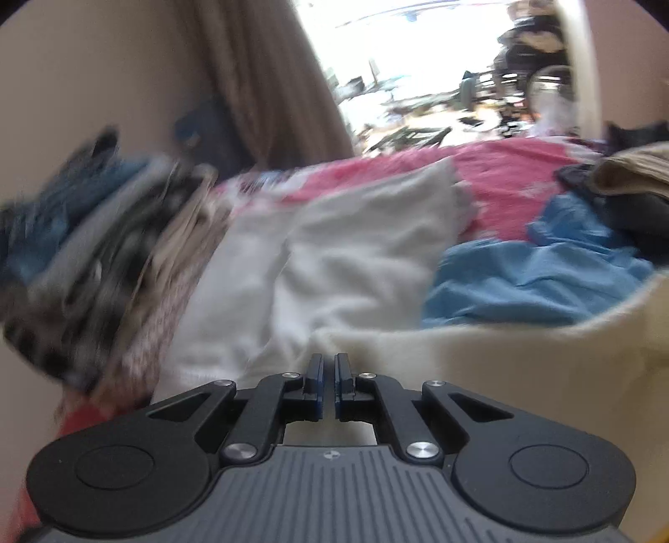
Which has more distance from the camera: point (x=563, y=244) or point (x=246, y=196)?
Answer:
point (x=246, y=196)
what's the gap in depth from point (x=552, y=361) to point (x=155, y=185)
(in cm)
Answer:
14.8
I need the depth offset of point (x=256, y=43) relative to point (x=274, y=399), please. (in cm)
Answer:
92.9
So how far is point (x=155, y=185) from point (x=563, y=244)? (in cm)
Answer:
35.3
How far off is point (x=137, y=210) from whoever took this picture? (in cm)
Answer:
25.1
